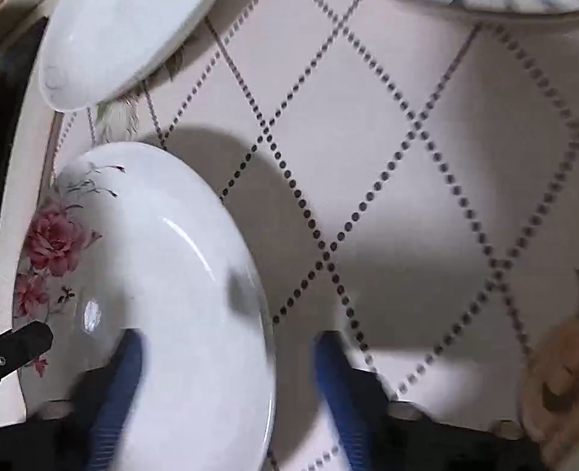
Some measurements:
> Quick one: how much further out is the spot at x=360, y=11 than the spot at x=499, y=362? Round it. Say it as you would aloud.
four centimetres
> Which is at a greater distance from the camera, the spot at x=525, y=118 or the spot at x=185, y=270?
the spot at x=185, y=270
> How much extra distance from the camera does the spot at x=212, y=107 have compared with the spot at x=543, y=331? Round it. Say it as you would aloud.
seven centimetres
